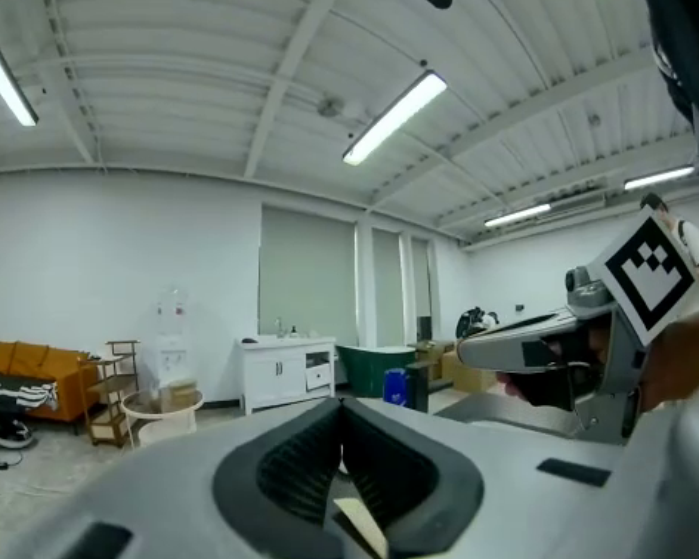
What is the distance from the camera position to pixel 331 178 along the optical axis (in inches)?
120.63

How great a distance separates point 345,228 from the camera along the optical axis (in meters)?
3.603

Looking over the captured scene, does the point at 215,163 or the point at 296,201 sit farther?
the point at 296,201

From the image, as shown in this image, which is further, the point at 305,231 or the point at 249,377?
the point at 305,231

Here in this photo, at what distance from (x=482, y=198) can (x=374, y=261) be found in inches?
90.02

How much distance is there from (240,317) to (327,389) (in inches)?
52.56

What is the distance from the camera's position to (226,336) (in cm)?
232.1

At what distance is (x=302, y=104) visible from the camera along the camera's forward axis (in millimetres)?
1768

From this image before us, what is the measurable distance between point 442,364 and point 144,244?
4.209 metres

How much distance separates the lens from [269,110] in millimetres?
1605

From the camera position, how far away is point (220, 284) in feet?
7.825

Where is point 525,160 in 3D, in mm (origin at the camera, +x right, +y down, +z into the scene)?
(2402, -1640, 2427)

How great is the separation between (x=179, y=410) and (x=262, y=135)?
2498 millimetres

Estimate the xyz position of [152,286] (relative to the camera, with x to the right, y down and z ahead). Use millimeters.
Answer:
(-2154, 52, 1951)

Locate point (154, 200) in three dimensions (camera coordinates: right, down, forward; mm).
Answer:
(-2301, -975, 2050)

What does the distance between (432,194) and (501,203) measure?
1213mm

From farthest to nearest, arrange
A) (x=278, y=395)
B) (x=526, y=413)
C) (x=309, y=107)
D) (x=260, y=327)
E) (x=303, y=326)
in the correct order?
(x=303, y=326)
(x=260, y=327)
(x=278, y=395)
(x=309, y=107)
(x=526, y=413)

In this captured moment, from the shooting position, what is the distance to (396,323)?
3898 mm

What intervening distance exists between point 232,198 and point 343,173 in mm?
1533

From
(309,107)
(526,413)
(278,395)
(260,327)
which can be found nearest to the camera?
(526,413)

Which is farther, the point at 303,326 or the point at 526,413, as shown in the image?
the point at 303,326

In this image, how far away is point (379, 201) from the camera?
3462mm

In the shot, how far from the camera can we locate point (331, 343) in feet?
8.258
